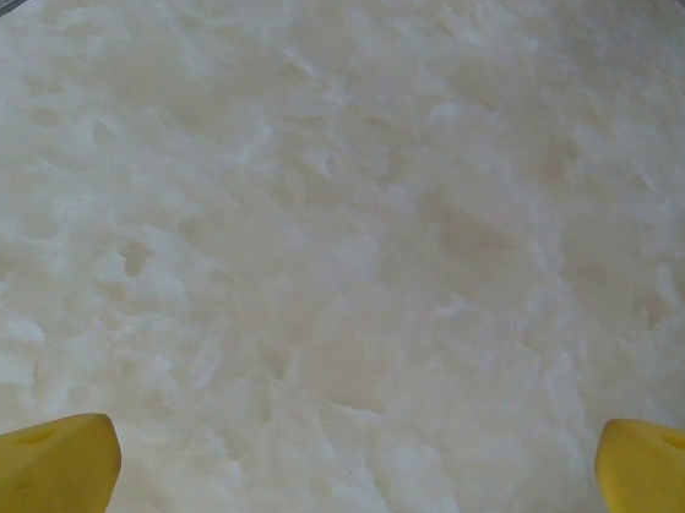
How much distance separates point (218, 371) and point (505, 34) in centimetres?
24.8

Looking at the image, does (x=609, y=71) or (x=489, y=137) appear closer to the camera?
(x=489, y=137)

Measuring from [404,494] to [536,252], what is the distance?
13.3cm

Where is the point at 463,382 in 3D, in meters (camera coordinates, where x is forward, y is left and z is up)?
(0.212, -0.054, -0.056)

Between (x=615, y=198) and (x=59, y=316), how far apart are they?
0.28 metres

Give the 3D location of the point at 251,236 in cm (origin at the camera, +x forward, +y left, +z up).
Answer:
(20.6, 3.8, 0.8)

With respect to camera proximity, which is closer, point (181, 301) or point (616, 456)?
point (616, 456)

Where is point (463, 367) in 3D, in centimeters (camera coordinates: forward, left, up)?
(21.4, -5.4, -5.0)

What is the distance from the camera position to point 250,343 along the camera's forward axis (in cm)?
19.2

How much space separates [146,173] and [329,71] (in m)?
0.10

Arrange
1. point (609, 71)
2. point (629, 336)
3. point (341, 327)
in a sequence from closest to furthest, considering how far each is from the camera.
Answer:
point (341, 327) < point (629, 336) < point (609, 71)

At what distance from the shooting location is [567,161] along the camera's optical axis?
0.879 feet

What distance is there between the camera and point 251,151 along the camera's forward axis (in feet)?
0.71

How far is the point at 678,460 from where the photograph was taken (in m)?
0.07

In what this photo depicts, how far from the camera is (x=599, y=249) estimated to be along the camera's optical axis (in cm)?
25.5

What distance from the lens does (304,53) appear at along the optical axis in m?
0.24

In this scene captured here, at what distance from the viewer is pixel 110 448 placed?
0.09 m

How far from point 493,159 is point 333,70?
9.4 centimetres

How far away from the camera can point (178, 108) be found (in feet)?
0.70

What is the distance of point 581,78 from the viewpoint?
11.45 inches

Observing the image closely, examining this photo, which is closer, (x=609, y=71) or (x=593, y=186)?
(x=593, y=186)

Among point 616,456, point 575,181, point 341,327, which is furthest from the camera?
point 575,181

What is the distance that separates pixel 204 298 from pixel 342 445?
8.0 cm
